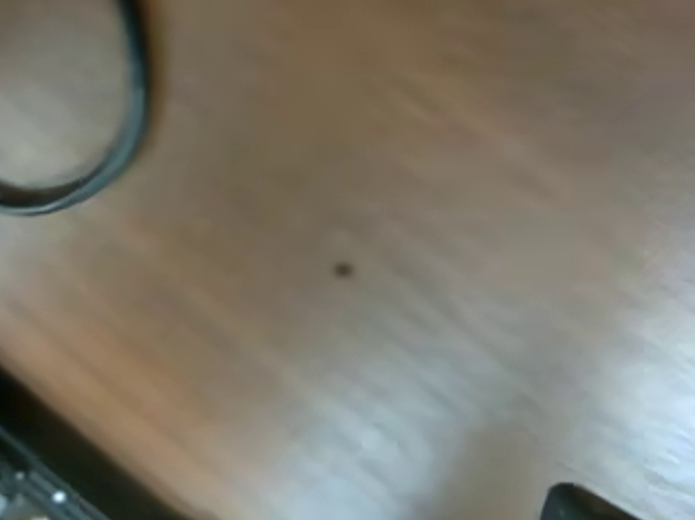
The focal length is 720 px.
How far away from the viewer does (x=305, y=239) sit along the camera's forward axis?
188mm

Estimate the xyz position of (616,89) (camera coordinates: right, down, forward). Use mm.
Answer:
(46, -30, 135)

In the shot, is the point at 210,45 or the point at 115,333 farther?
the point at 115,333

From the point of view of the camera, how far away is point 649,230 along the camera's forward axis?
0.489 feet

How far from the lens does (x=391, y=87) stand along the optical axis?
0.500ft

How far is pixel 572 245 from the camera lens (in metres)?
0.158

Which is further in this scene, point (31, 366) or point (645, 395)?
point (31, 366)

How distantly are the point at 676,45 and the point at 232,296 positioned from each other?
13.1 cm

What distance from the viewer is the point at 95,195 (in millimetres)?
213

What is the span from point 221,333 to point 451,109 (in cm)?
11.3

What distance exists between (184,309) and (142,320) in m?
0.024

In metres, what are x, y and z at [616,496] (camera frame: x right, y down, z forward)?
(0.066, 0.060, 0.195)

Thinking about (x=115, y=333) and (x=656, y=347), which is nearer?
(x=656, y=347)

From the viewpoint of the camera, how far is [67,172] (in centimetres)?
21.4

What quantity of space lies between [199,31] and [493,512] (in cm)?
15.9

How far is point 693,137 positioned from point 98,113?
142 mm

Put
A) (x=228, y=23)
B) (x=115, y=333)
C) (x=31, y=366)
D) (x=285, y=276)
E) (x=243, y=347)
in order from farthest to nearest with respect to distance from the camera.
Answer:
1. (x=31, y=366)
2. (x=115, y=333)
3. (x=243, y=347)
4. (x=285, y=276)
5. (x=228, y=23)

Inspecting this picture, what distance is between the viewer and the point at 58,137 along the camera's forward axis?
0.206 meters

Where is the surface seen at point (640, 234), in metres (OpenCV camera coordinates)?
(0.055, -0.005, 0.150)

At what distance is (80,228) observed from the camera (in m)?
0.228

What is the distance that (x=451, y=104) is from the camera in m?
0.150

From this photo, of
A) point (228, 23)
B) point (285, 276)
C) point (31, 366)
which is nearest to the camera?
point (228, 23)

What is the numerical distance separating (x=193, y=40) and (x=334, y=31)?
37mm
